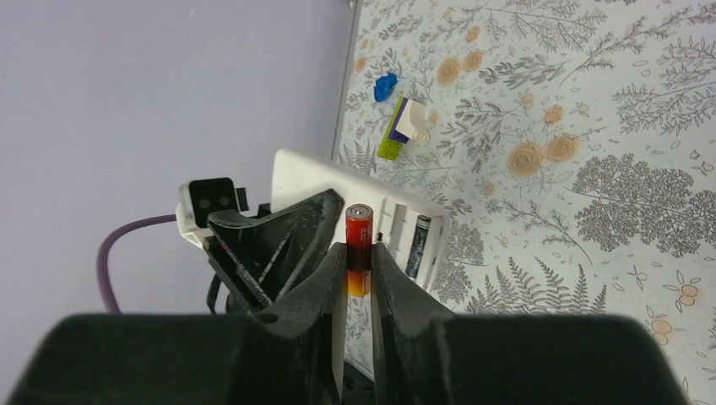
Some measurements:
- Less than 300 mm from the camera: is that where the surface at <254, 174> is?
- no
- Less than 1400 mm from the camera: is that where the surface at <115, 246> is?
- yes
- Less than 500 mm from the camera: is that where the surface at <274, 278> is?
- yes
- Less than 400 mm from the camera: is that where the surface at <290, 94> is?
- no
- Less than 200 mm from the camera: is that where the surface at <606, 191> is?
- no
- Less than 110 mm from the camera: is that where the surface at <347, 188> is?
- no
